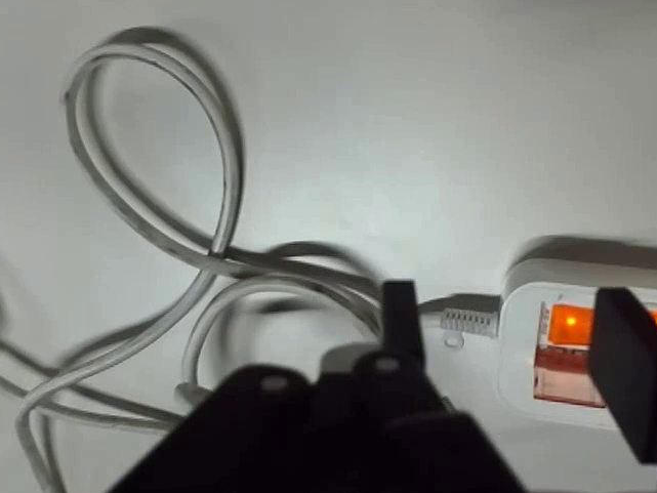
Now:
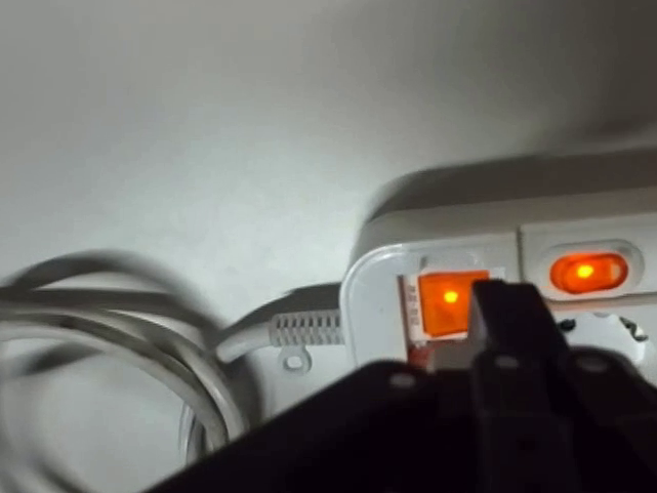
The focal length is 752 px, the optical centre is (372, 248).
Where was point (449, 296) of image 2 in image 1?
[570, 321]
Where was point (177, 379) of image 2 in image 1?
[375, 337]
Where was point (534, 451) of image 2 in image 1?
on the gripper
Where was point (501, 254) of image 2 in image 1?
hidden
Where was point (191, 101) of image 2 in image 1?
[420, 161]
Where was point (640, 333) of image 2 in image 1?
out of view
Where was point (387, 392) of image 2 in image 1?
on the gripper
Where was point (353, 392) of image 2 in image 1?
on the gripper
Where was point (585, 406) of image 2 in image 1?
on the gripper
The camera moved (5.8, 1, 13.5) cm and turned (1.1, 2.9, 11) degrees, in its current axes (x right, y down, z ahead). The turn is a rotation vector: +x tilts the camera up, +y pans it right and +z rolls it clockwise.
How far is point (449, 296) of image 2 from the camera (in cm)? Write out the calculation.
Same point in image 1: (570, 321)
Lens distortion: small
With the camera's turn undone = (570, 321) rotated by (-1.1, -2.9, -11) degrees = (542, 299)
Disparity in x = 542 - 449 = 93 px
Pixels from centre = 542 - 372 = 170 px
Depth = (focal length · move right - pixels from centre · move ahead) / disparity = (752 · 5.8 - 170 · 13.5) / 93 = (4361.6 - 2295) / 93 = 2066.6 / 93 = 22.2 cm
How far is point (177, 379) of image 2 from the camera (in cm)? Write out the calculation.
Same point in image 1: (375, 337)
Lens distortion: small
With the camera's turn undone = (375, 337) rotated by (-1.1, -2.9, -11) degrees = (355, 353)
Disparity in x = 355 - 177 = 178 px
Pixels from centre = 355 - 372 = -17 px
Depth = (focal length · move right - pixels from centre · move ahead) / disparity = (752 · 5.8 - (-17) · 13.5) / 178 = (4361.6 - (-229.5)) / 178 = 4591.1 / 178 = 25.8 cm
